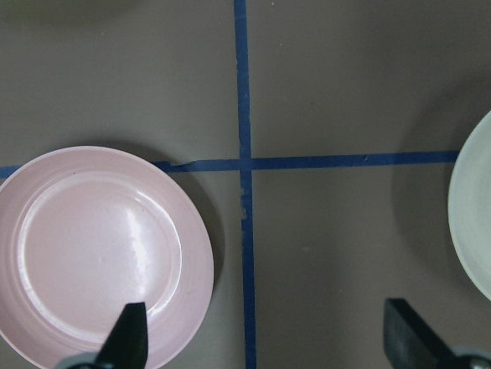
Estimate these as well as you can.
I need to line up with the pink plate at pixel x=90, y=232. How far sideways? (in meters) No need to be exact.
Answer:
0.14 left
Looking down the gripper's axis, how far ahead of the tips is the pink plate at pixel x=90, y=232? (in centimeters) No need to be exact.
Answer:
18
